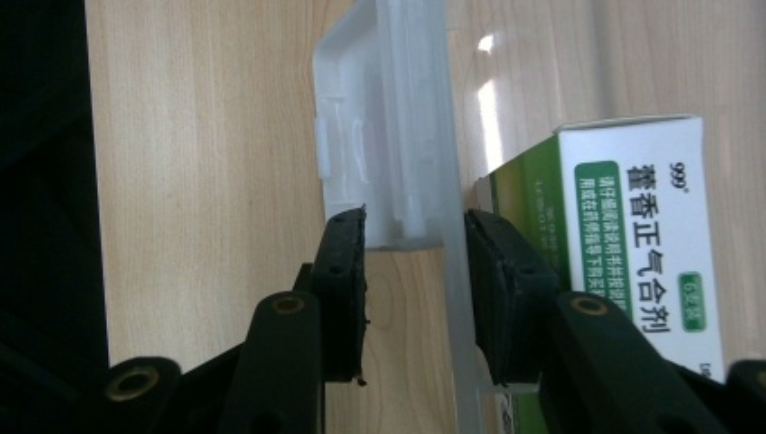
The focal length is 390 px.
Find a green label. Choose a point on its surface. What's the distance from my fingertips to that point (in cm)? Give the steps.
Where the fingertips would meet: at (413, 239), depth: about 11.2 cm
Green label: at (597, 176), depth: about 7.9 cm
Forward = object depth - fingertip depth = 7.9 - 11.2 = -3.3 cm
Right of the fingertips: about 3.5 cm
Down from the fingertips: about -1.5 cm
Distance = sqrt(forward^2 + right^2 + down^2) = sqrt((-3.3)^2 + 3.5^2 + (-1.5)^2) = 5.0 cm
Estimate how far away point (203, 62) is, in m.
0.183
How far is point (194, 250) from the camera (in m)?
0.181
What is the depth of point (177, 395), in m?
0.057
